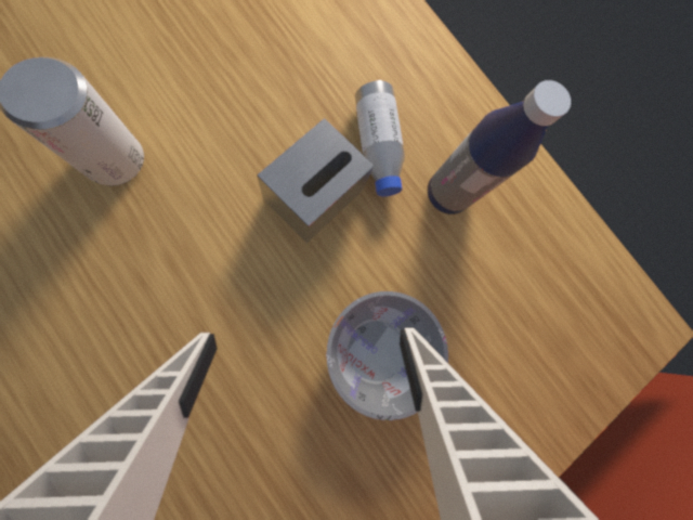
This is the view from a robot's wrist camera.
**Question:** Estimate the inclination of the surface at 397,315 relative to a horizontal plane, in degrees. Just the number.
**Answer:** 60

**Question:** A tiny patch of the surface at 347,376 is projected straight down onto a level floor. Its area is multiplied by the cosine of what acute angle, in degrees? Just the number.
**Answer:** 61

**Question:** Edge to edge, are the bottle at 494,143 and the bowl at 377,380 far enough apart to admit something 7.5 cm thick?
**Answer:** yep

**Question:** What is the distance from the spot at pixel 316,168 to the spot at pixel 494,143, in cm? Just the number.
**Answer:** 16.8

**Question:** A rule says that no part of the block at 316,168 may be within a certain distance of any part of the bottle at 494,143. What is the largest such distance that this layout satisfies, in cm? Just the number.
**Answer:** 8.3

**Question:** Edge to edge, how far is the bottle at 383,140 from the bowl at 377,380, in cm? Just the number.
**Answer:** 12.0

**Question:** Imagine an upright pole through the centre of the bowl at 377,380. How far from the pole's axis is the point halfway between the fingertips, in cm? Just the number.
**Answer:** 8.8

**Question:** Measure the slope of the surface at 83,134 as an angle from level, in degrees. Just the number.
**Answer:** 90

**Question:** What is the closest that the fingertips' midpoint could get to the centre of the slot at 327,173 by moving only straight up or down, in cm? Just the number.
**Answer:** 16.1

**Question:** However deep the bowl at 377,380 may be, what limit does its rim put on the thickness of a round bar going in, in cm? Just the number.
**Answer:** 11.4

